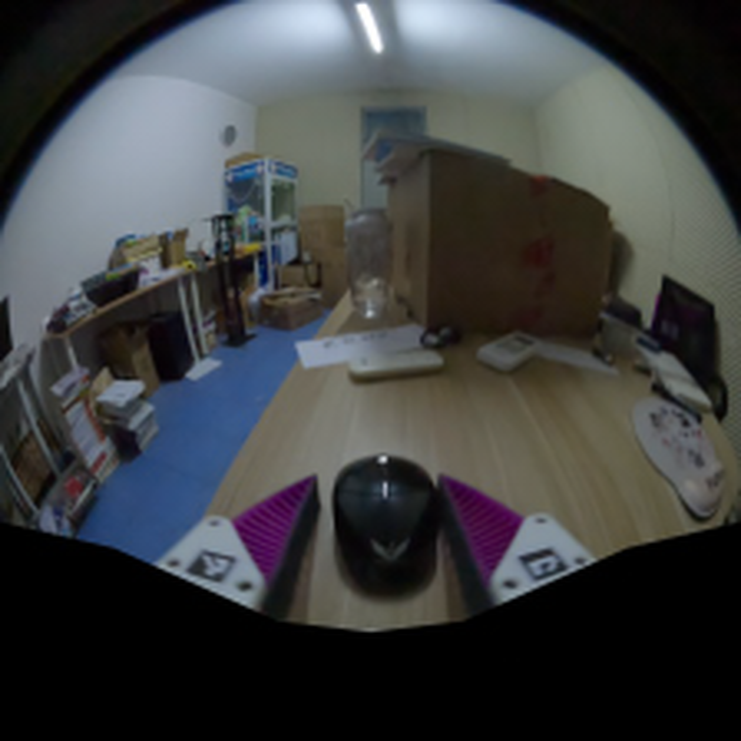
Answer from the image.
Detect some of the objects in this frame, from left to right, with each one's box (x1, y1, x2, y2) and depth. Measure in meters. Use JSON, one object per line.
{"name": "black computer tower", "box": [149, 311, 195, 380], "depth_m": 1.661}
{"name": "large cardboard box", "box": [159, 228, 189, 268], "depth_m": 1.769}
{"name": "large cardboard box", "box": [258, 288, 324, 331], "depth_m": 2.471}
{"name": "large cardboard box", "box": [278, 261, 321, 288], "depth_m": 2.983}
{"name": "white paper sheet", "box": [294, 324, 423, 367], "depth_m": 0.439}
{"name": "large cardboard box", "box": [298, 205, 344, 261], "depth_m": 2.916}
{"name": "large cardboard box", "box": [311, 248, 347, 308], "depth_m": 3.076}
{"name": "black computer mouse", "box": [334, 453, 440, 592], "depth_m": 0.150}
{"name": "clear glass jar", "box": [344, 208, 394, 318], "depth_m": 0.496}
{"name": "large cardboard box", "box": [387, 149, 612, 337], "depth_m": 0.416}
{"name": "white paper sheet", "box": [536, 341, 619, 377], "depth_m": 0.429}

